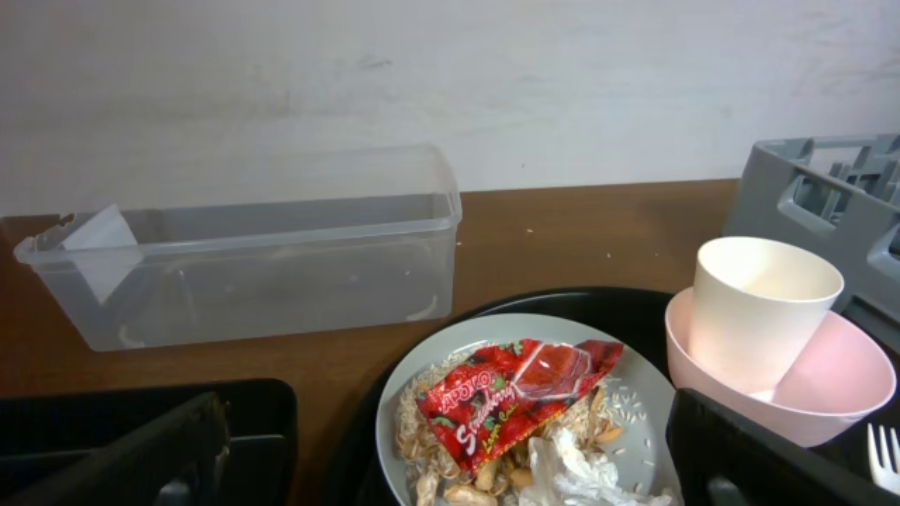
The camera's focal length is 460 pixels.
In this picture, how far from the camera is the smooth cream cup near x=761, y=309 (inches)? Return JSON. Answer: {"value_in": 10.0}
The white tissue scrap near x=580, y=471: how do the jaws need to move on all three axes to get there (inches)? Return JSON. Use signs: + is left and down and forward. Answer: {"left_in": -2.6, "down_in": 4.9, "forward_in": 3.3}
Tell me whether the pinkish-white bowl near x=844, y=387 sits left of the fingers. Return JSON. Answer: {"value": false}
Is the separation between the crumpled glossy red-and-white wrapper near x=519, y=391 and the tool tip below 3 in? Return JSON. Answer: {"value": false}
